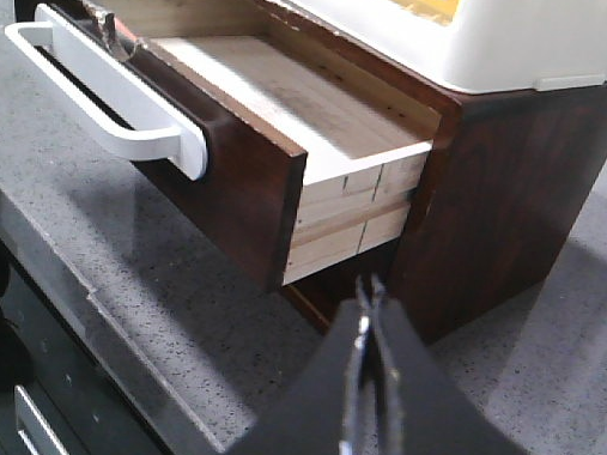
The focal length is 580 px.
Measured across, the white handle located at (164, 134) comes to 3.9 cm.
The distance from the camera to the drawer located at (299, 182) comes out to 27.0 cm.
Along the camera's viewing axis, the white handle located at (164, 134) is 29.8 cm out.
